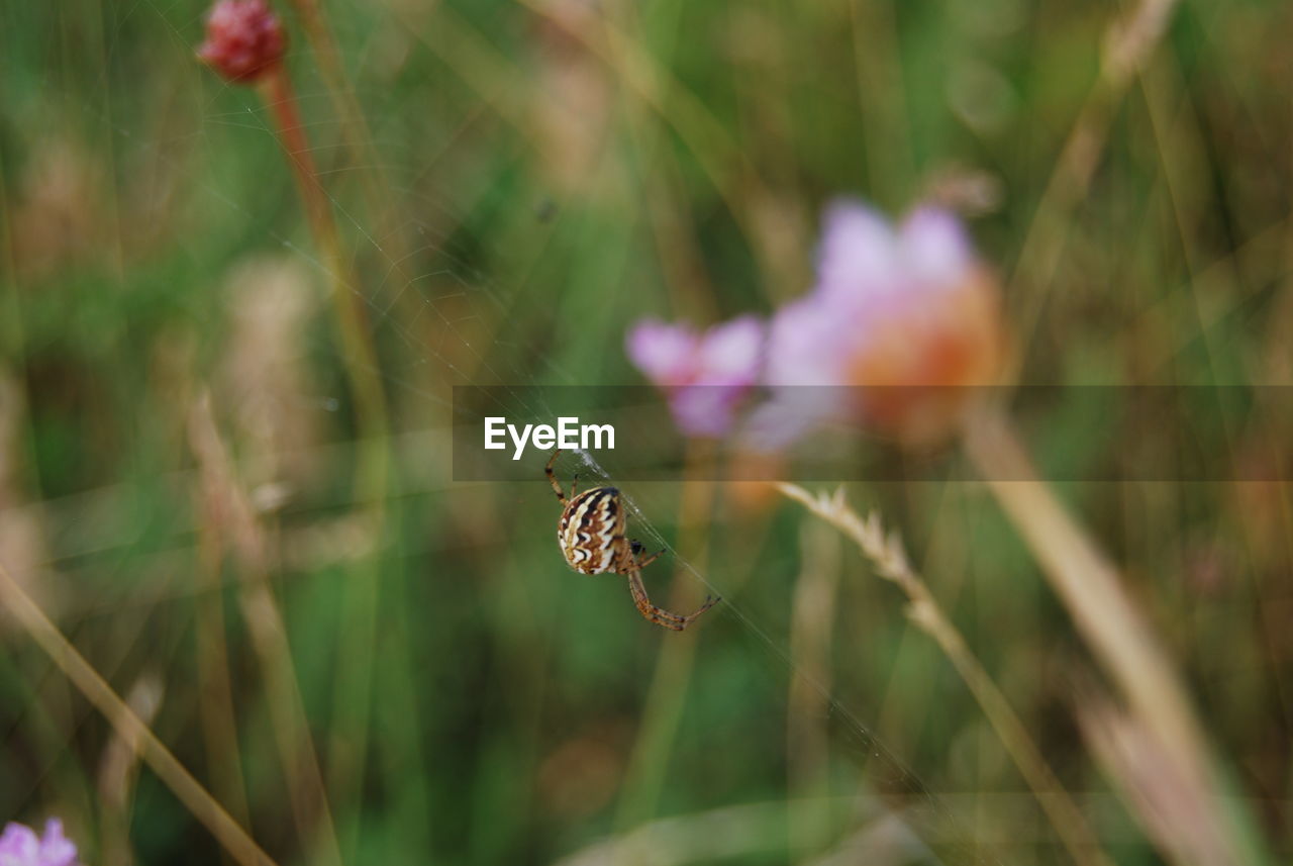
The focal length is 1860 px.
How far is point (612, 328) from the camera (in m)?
0.223
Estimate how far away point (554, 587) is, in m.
0.209
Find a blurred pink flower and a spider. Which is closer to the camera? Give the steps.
Blurred pink flower: pixel (882, 329), depth ≈ 17.7 cm
Spider: pixel (608, 545), depth ≈ 13.8 cm
Depths: 13.8 < 17.7
Closer to the camera: spider
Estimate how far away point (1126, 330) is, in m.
0.219
